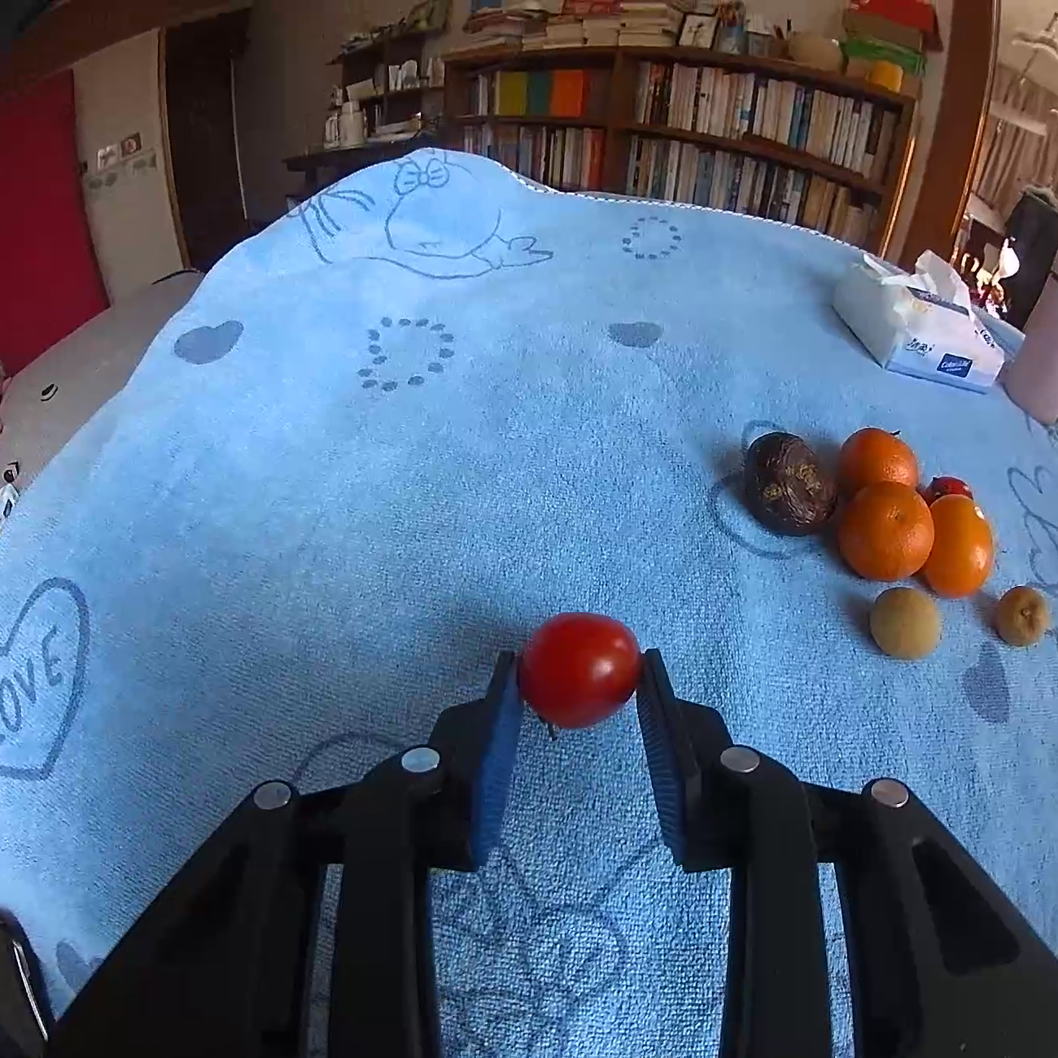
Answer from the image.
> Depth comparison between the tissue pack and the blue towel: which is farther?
the tissue pack
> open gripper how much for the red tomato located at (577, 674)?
2.9 centimeters
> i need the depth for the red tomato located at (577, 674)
10.8 centimeters
